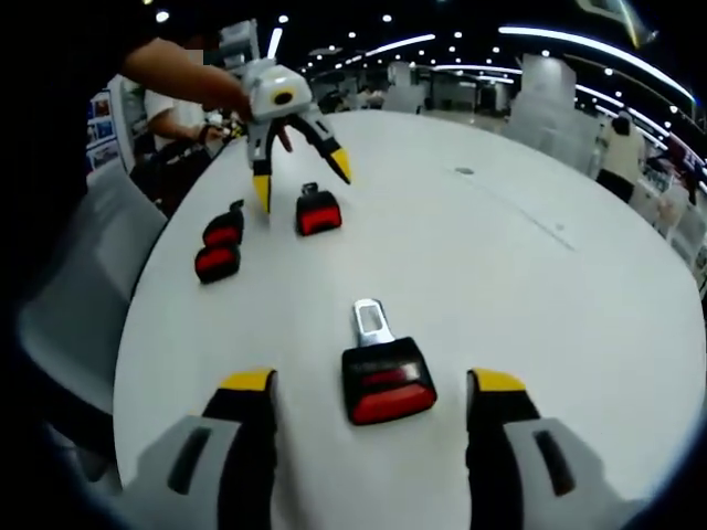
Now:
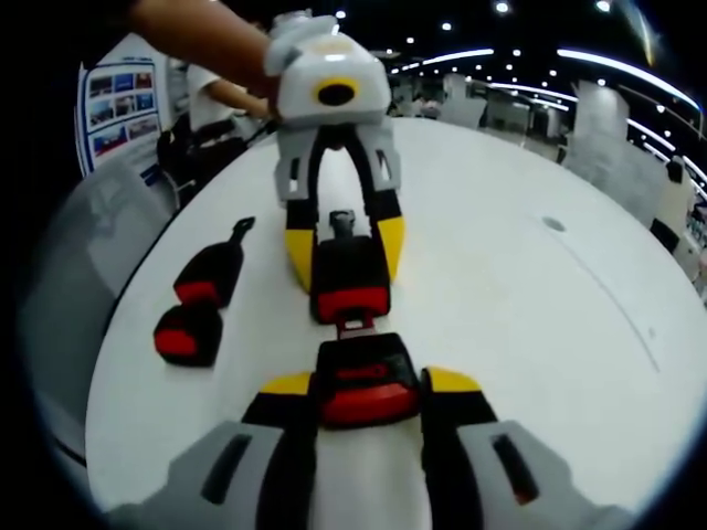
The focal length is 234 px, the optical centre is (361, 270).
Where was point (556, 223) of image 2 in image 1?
[467, 170]
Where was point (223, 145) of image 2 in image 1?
[187, 159]
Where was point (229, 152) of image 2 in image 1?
[198, 165]
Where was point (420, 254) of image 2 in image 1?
[358, 198]
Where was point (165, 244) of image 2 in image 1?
[170, 233]
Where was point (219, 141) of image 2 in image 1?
[183, 157]
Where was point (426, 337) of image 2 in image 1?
[363, 231]
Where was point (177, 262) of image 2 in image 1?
[188, 238]
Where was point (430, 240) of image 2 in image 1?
[364, 190]
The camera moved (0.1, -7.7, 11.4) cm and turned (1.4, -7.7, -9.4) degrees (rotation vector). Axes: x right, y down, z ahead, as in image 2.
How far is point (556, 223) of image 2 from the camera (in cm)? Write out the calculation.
In image 1: (467, 170)
Lens distortion: too large to triangulate
Depth by eye ≈ 25.3 cm
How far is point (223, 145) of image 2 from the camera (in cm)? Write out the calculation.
In image 1: (187, 159)
Lens distortion: too large to triangulate
Depth by eye ≈ 87.0 cm
